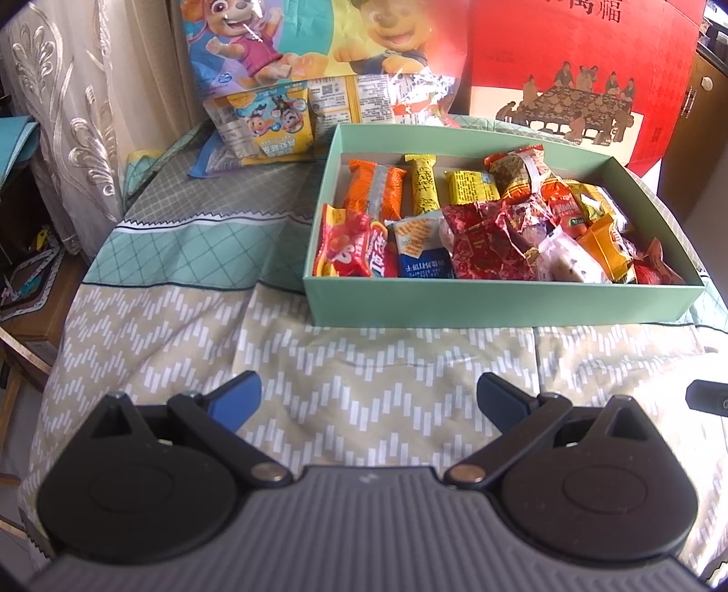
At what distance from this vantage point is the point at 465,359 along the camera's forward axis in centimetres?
23.8

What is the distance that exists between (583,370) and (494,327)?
0.089 m

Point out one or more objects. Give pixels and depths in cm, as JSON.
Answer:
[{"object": "green box", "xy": [495, 306], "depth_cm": 23.5}]

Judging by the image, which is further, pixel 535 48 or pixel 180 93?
pixel 180 93

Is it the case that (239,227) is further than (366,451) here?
Yes

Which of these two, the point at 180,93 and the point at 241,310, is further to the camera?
the point at 180,93

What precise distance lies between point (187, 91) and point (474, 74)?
1.468 ft

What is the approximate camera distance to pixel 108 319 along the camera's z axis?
0.880 ft

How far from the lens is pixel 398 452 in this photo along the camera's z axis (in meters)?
0.205

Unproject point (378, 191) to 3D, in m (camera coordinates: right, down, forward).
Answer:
(0.011, -0.101, 0.327)

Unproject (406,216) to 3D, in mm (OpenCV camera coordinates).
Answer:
(40, -76, 332)

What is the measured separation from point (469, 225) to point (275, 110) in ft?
0.893

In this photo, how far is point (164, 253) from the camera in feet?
1.041

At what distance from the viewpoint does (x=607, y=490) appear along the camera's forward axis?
0.147 feet

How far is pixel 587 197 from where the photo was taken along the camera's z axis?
31.8 centimetres

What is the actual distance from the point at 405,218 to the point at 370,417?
0.176 meters

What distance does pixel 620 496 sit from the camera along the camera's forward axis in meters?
0.042

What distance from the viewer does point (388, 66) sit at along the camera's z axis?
0.332m
